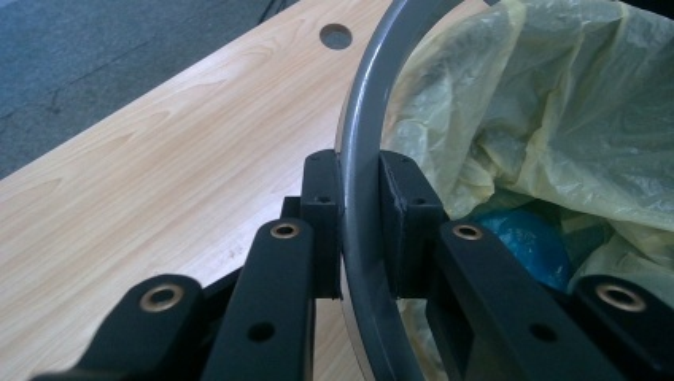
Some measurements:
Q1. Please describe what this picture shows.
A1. A black two-jawed gripper is closed around a curved grey rim, with a light wooden surface on the left and a pale yellow plastic liner on the right.

Q2. Work out how far the spot at pixel <150, 242> is from the yellow bag located at <557, 102>. Round it.
A2. 40 centimetres.

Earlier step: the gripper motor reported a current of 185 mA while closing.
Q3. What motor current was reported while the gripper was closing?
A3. The reported motor current was 185 mA.

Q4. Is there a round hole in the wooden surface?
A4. Yes, there is a round hole in the wooden surface.

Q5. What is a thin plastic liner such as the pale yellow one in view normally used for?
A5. Holding waste inside a bin

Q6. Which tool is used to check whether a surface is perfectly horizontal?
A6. A spirit level

Q7. State how much farther from the camera the spot at pixel <75, 307> is than the spot at pixel <498, 273>. Round it.
A7. 29 centimetres.

Q8. Is the yellow bag located at <557, 102> nearer to the point the photo was taken from than the spot at pixel <240, 259>? Answer yes or no.
A8. Yes.

Q9. how far the spot at pixel <150, 138> from the spot at pixel <78, 284>
Round it.
A9. 18 centimetres.

